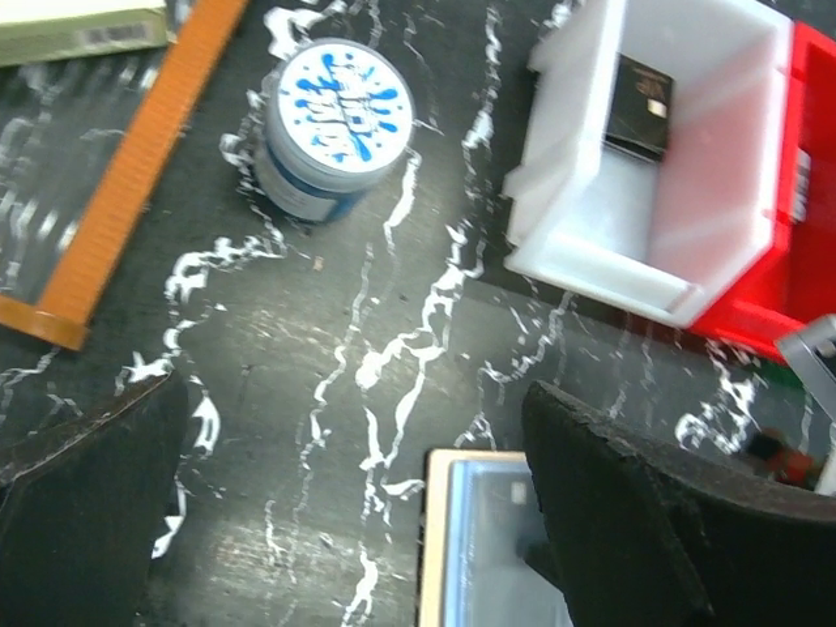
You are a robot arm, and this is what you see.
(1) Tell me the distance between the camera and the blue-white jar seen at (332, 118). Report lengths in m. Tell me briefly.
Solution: 0.24 m.
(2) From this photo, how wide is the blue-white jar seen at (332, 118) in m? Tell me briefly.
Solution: I'd put it at 0.09 m.
